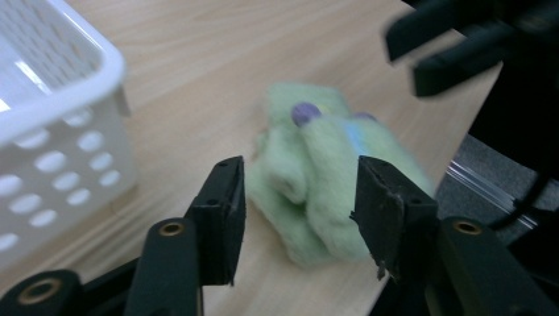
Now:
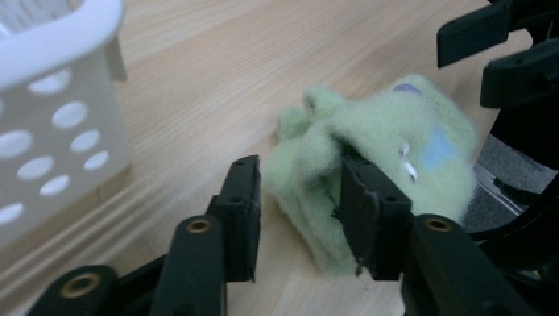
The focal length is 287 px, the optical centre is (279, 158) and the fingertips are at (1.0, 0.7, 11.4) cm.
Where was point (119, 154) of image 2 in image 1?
[128, 173]
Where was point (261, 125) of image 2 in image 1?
[246, 149]
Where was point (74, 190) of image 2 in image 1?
[94, 201]
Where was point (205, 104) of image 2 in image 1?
[199, 134]
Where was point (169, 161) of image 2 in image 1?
[169, 180]
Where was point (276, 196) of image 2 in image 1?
[255, 204]
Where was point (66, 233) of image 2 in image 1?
[85, 238]
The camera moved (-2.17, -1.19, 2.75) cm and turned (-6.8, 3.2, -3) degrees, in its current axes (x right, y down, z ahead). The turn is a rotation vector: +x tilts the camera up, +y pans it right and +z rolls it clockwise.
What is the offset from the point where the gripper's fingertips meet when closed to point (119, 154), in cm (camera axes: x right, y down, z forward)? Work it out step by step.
In image 1: (128, 173)
Lens distortion: small
With the camera's turn undone = (128, 173) rotated by (6.8, -3.2, 3) degrees = (107, 130)
Parallax in y = 130 - 154 = -24 px
Pixels from centre = 130 - 158 = -28 px
Depth = (focal length · move down - pixels from centre · move ahead) / parallax = (287 · (-1.19) - (-28) · 2.75) / (-24) = (-341.53 - (-77)) / (-24) = -264.53 / (-24) = 11.0 cm
Right of the camera = (x - centre x) · depth / focal length = (119 - 279) · 11.0 / 287 = -6.1 cm
Down from the camera = (y - centre y) · depth / focal length = (154 - 158) · 11.0 / 287 = -0.2 cm
Offset = (right, down, depth) - fingertips = (-6.1, -0.2, 11.0) - (1.0, 0.7, 11.4) = (-7.1, -0.9, -0.4) cm
Between the fingers? no
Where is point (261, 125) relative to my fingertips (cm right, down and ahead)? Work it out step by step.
In image 1: (246, 149)
Lens distortion: small
With the camera's turn undone = (246, 149) rotated by (6.8, -3.2, 3) degrees = (231, 112)
Parallax in x = 231 - 261 = -30 px
Pixels from centre = 231 - 279 = -48 px
Depth = (focal length · move right - pixels from centre · move ahead) / parallax = (287 · (-2.17) - (-48) · 2.75) / (-30) = (-622.79 - (-132)) / (-30) = -490.79 / (-30) = 16.4 cm
Right of the camera = (x - centre x) · depth / focal length = (261 - 279) · 16.4 / 287 = -1.0 cm
Down from the camera = (y - centre y) · depth / focal length = (125 - 158) · 16.4 / 287 = -1.9 cm
Offset = (right, down, depth) - fingertips = (-1.0, -1.9, 16.4) - (1.0, 0.7, 11.4) = (-2.0, -2.6, 5.0) cm
Between the fingers? no
